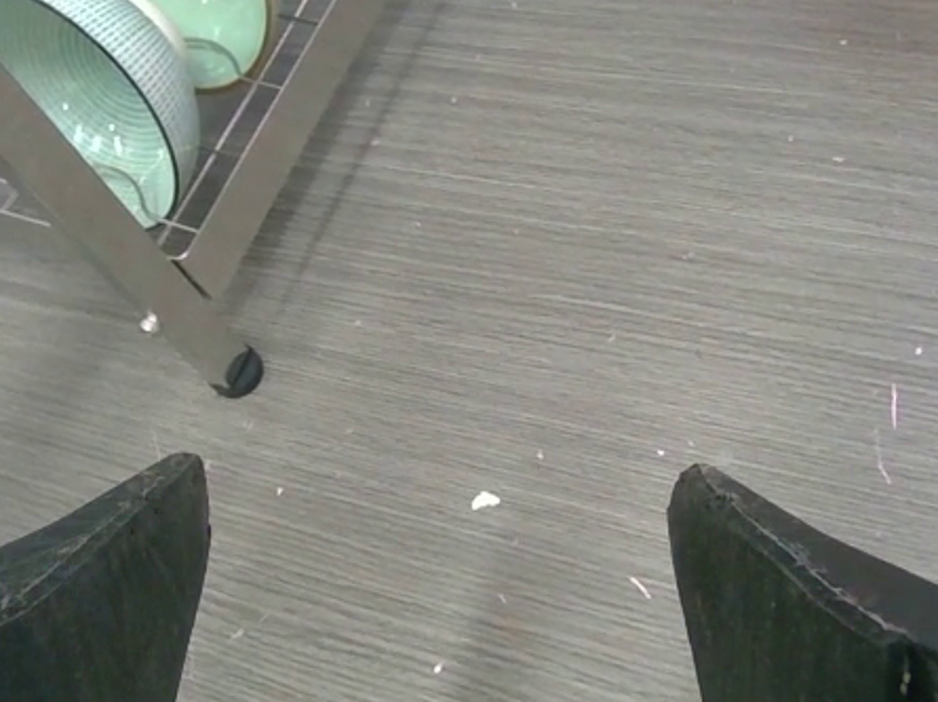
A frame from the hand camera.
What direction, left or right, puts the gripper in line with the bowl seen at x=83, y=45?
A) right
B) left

B

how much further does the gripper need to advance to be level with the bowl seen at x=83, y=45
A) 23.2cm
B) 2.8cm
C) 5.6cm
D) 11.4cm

A

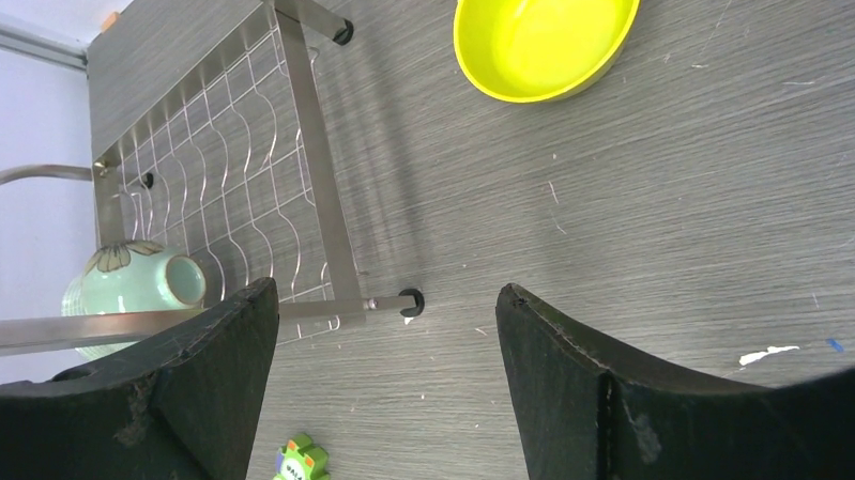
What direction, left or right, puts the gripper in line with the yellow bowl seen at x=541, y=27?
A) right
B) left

A

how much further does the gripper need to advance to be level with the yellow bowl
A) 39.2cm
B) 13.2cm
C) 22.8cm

C

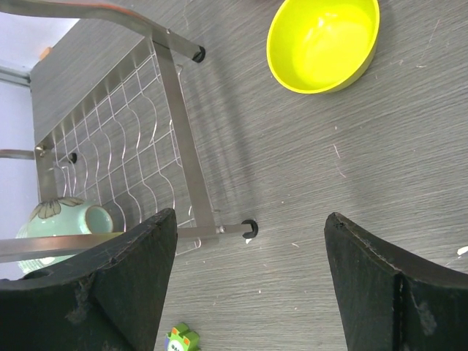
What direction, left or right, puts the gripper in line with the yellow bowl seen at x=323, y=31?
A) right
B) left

A

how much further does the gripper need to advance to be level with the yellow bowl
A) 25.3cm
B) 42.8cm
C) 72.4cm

A

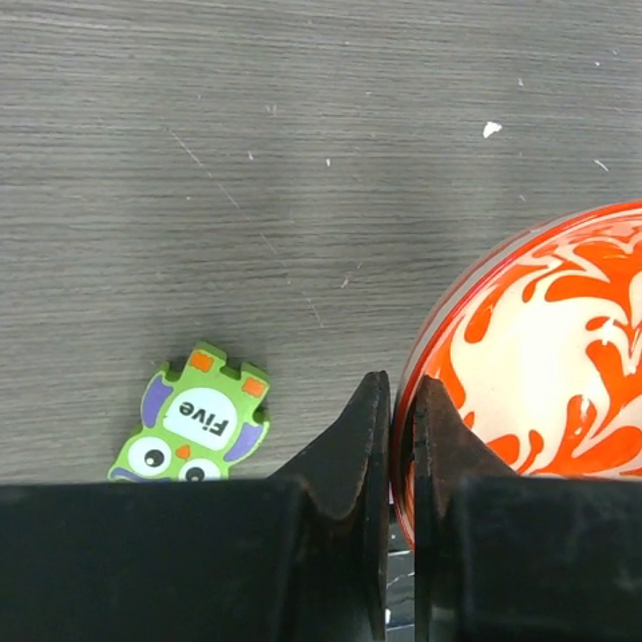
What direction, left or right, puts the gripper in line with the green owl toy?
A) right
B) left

B

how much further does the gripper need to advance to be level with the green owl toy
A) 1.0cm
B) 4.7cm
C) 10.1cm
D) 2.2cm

B

